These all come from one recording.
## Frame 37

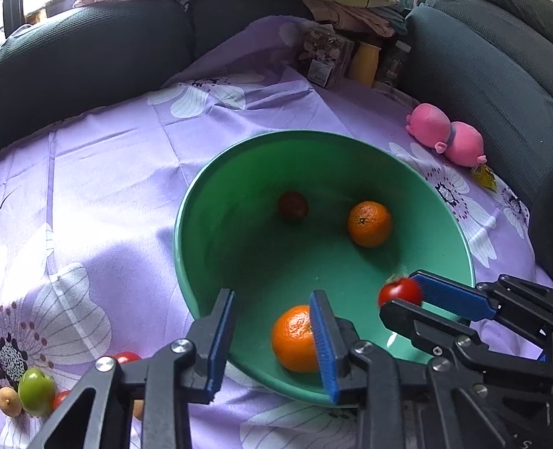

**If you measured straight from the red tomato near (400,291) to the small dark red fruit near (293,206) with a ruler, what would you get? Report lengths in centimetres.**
13 centimetres

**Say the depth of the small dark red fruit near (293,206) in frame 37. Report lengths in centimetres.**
23 centimetres

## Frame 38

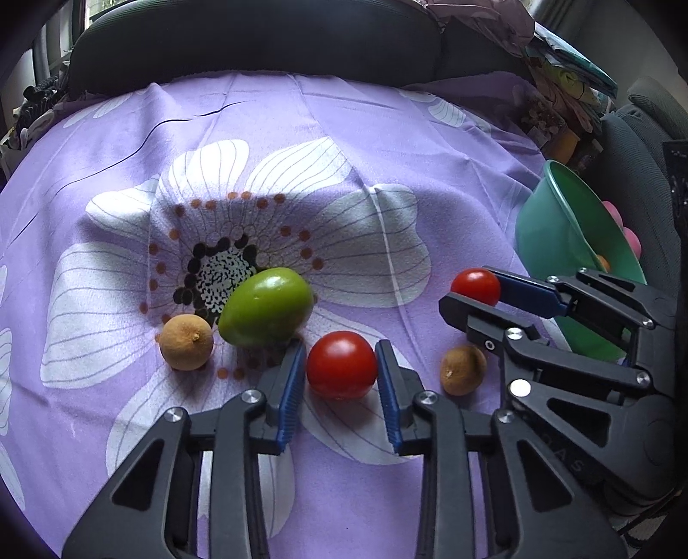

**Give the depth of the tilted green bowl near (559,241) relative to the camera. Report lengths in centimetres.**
13 centimetres

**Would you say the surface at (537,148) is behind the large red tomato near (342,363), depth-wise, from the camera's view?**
yes

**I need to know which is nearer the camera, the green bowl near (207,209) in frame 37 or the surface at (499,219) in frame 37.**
the green bowl near (207,209) in frame 37

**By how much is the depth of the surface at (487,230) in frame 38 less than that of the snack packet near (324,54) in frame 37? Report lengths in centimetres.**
27 centimetres

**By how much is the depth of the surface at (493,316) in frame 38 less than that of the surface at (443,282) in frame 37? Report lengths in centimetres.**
2 centimetres

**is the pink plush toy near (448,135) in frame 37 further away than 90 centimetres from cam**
no

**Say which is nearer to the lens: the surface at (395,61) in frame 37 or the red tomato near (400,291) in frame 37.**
the red tomato near (400,291) in frame 37

